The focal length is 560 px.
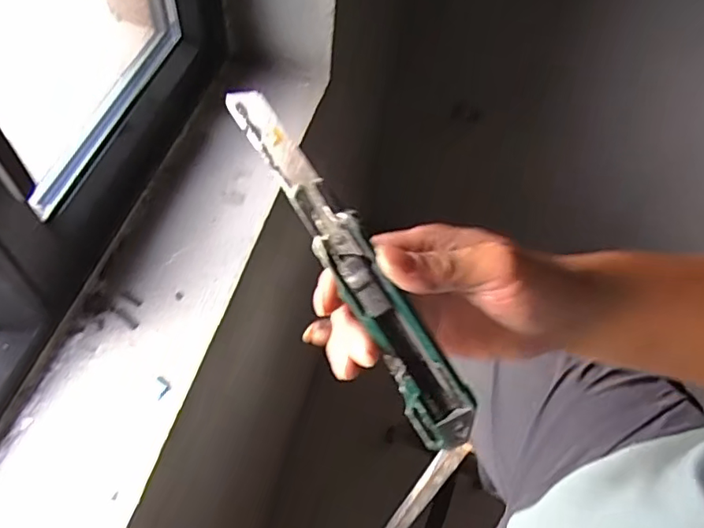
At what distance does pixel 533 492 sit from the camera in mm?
537

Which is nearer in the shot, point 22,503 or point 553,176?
point 22,503

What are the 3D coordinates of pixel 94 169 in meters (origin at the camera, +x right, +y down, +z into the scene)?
(-0.353, -0.130, 0.766)

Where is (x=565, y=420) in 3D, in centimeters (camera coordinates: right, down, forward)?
(20.1, 14.7, 52.7)

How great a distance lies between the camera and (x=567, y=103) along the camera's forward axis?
0.69m

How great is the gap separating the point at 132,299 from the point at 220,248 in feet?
0.46

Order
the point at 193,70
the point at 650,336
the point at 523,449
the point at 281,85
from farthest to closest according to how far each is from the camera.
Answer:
the point at 281,85, the point at 193,70, the point at 523,449, the point at 650,336

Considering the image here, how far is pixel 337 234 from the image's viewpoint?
28.3 centimetres

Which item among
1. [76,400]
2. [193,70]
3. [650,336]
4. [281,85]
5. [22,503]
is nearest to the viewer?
[650,336]

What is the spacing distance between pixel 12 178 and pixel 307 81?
61.7 centimetres

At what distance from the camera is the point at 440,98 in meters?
0.74

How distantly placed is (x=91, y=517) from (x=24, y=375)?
19.6 cm

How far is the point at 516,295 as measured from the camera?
0.937 ft

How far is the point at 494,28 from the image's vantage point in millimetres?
584

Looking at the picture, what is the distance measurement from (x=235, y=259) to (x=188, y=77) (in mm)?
315

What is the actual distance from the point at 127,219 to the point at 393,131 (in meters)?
0.42

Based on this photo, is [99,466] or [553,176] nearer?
[99,466]

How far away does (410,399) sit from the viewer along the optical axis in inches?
11.37

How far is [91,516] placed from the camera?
0.64m

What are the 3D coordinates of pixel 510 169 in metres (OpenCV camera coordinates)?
(0.239, -0.142, 0.847)

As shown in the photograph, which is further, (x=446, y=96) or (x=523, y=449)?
(x=446, y=96)

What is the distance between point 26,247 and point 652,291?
620mm

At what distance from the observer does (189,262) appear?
0.81m
